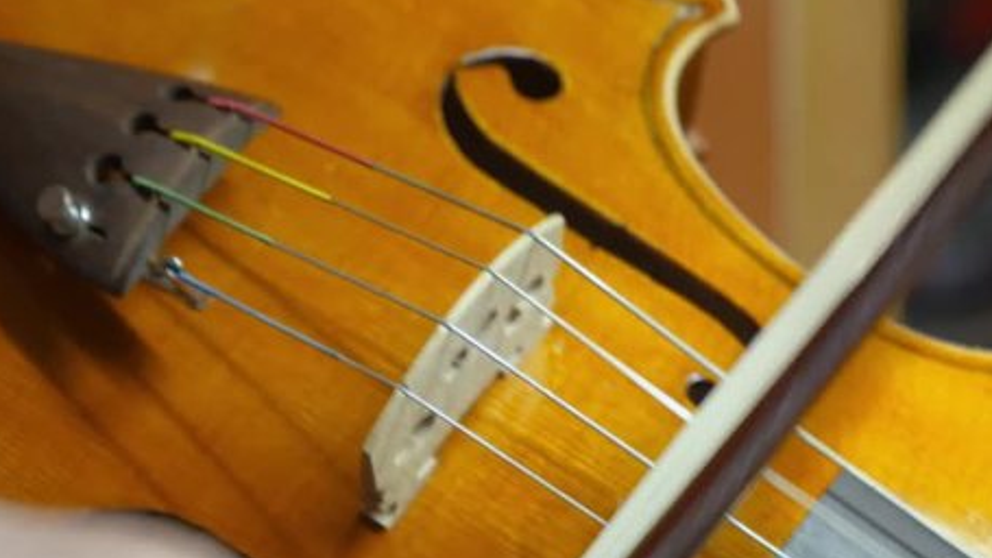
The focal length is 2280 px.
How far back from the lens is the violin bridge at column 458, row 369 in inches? Approx. 11.9 in
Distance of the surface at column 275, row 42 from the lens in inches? Approx. 13.5 in
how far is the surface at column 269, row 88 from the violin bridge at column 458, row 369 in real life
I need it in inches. Approx. 2.4 in
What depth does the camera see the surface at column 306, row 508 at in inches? Approx. 12.0 in
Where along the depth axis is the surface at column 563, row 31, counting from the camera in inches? Approx. 13.6 in
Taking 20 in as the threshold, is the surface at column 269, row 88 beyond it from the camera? No
